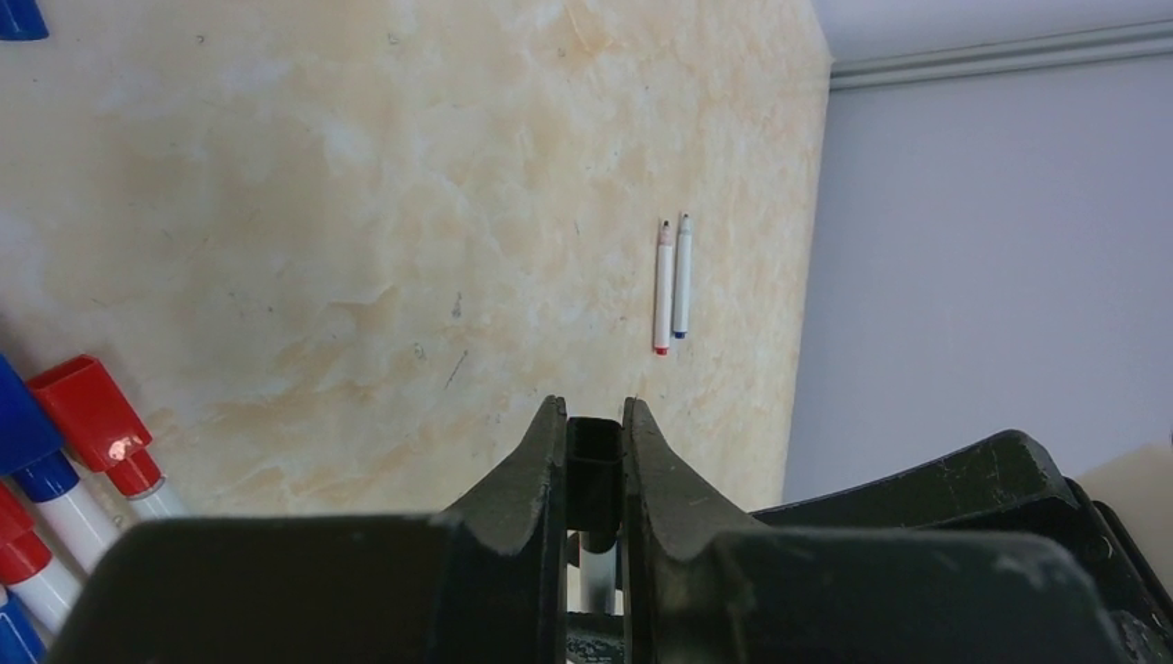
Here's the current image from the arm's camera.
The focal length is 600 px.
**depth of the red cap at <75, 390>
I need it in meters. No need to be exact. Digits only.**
0.13

